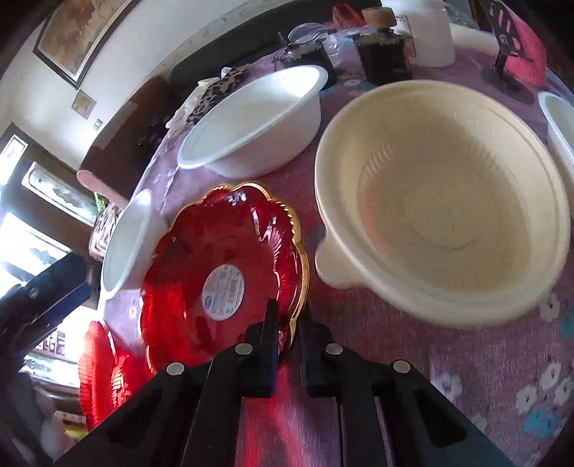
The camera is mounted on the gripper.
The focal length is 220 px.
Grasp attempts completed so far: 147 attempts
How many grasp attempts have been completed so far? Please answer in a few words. 147 attempts
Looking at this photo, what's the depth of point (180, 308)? Approx. 17.0 cm
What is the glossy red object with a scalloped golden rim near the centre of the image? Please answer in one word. Bowl
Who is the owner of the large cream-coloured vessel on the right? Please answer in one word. Unknown
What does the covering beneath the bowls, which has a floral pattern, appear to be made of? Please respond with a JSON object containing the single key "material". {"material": "fabric"}
